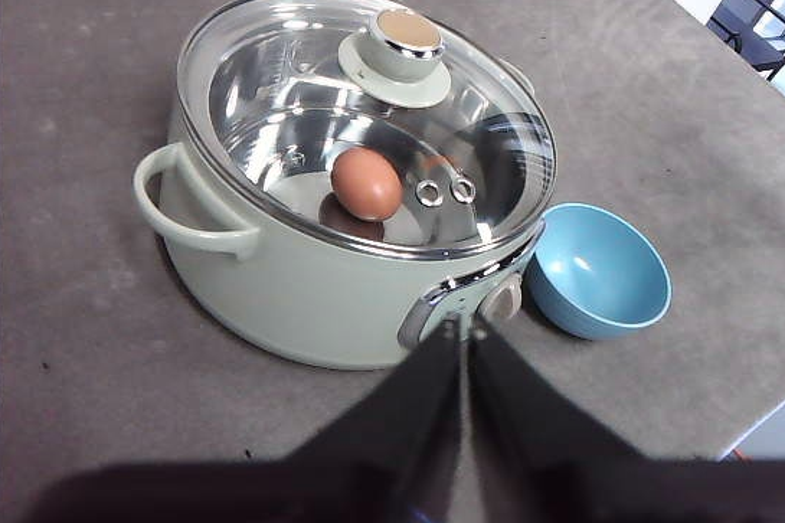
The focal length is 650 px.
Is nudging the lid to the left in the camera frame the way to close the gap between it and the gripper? no
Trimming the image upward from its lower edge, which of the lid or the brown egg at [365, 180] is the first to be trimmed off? the brown egg
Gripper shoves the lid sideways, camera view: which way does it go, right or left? left
